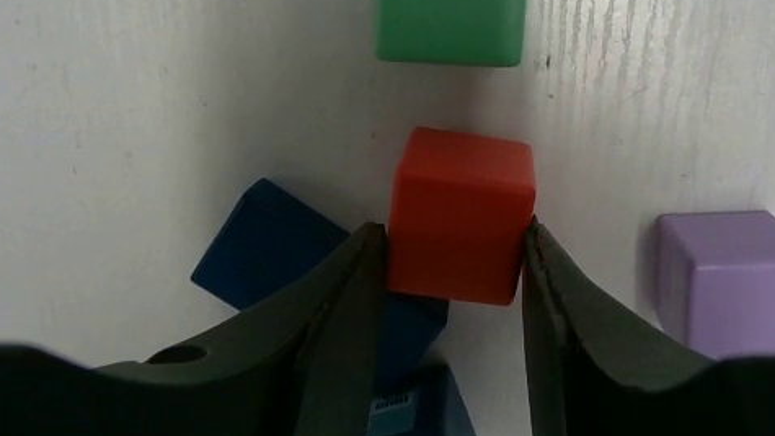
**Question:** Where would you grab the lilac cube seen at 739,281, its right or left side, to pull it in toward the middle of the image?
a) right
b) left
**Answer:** b) left

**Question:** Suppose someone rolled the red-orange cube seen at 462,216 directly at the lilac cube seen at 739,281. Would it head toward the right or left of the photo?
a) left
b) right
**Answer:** b) right

